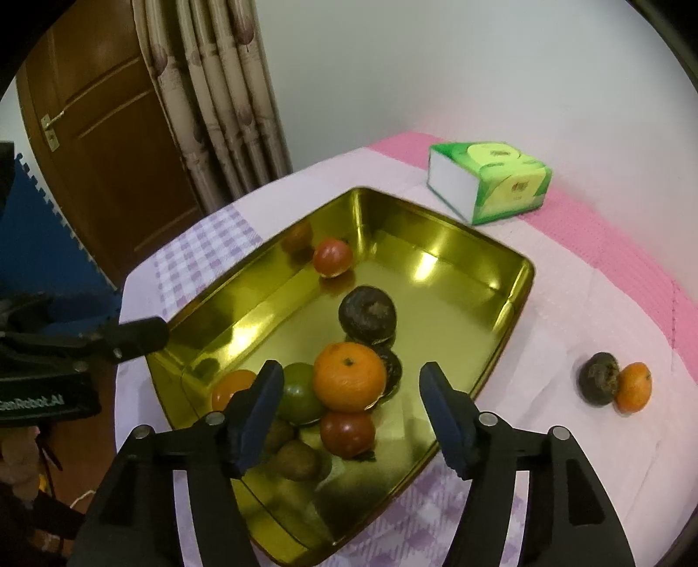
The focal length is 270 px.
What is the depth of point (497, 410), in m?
0.146
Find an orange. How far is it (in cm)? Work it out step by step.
Pixel: (350, 377)
Endpoints: (313, 375), (386, 379)
Apparent size = sqrt((386 - 313)^2 + (379 - 375)^2) = 73 px
Actual size: about 3.6 cm
Distance from the camera = focal length * actual size / apparent size = 270 * 3.6 / 73 = 13.3 cm
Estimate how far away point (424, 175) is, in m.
0.341
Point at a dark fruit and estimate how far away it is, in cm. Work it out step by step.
Pixel: (367, 309)
Endpoints: (338, 315), (396, 315)
Apparent size = 396 - 338 = 58 px
Actual size: about 3.9 cm
Distance from the camera = focal length * actual size / apparent size = 270 * 3.9 / 58 = 18.2 cm
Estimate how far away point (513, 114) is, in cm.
29.3
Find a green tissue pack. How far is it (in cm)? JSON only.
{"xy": [488, 182], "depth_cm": 22.0}
